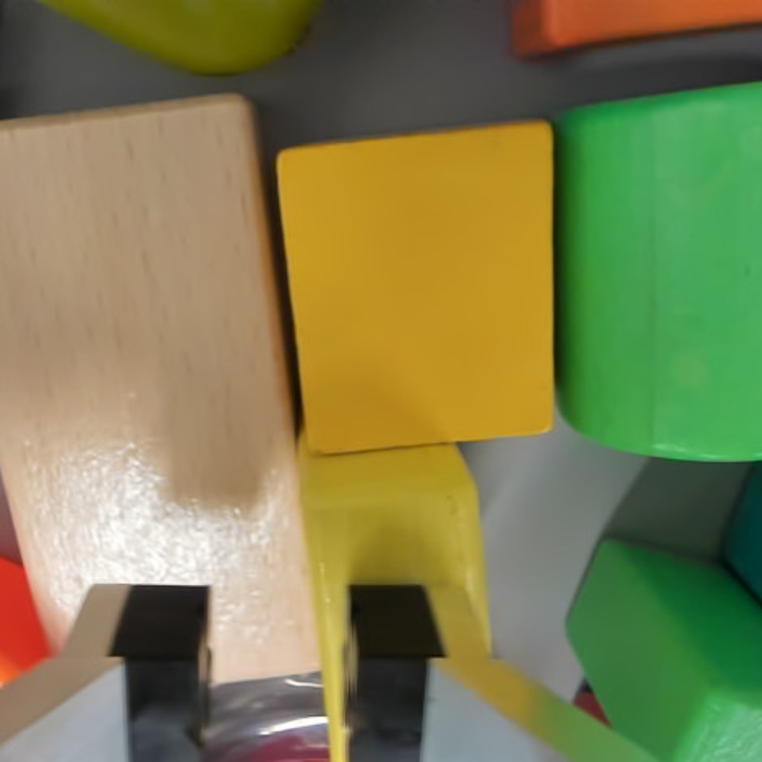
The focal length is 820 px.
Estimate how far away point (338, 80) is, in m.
0.128
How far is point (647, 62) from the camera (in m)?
0.127
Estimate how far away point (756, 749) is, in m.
0.111
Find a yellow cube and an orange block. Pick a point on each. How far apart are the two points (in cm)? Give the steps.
Yellow cube: pixel (419, 235), depth ≈ 10.3 cm
Orange block: pixel (548, 25), depth ≈ 10.7 cm
Gap across the image ≈ 3.3 cm
Depth gap = 10.7 − 10.3 = 0.4 cm
Total distance = √(gap across the image² + depth gap²) = √(3.3² + 0.4²) = 3.3 cm
